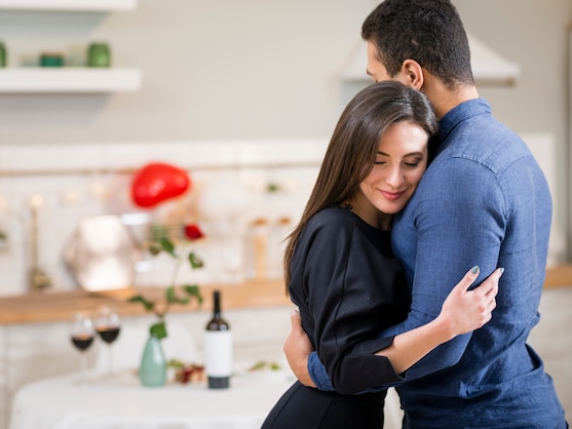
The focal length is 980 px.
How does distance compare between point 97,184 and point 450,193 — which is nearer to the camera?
point 450,193

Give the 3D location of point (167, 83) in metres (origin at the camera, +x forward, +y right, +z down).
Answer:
(4.96, -0.60, -0.66)

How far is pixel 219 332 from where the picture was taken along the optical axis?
2.98 m

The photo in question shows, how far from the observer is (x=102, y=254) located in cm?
478

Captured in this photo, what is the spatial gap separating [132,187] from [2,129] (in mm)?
688

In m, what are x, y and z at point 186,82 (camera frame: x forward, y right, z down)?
(4.98, -0.51, -0.67)

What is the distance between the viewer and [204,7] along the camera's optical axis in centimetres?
499

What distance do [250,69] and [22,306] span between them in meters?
1.68

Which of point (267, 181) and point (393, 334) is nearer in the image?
point (393, 334)

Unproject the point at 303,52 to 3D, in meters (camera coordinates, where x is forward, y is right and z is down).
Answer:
(5.12, 0.09, -0.85)

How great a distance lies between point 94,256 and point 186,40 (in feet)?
3.87

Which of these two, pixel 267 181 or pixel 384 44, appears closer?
pixel 384 44

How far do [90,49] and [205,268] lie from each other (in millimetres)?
1211

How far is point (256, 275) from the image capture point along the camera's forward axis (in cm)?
497

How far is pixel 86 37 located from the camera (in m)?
4.83

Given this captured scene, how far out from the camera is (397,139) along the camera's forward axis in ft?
5.65

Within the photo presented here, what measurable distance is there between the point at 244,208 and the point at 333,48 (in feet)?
3.29

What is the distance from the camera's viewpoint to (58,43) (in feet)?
15.7

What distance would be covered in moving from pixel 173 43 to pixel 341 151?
335 cm

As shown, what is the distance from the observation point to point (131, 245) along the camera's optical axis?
4.85 m

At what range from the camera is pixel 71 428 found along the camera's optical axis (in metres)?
2.81
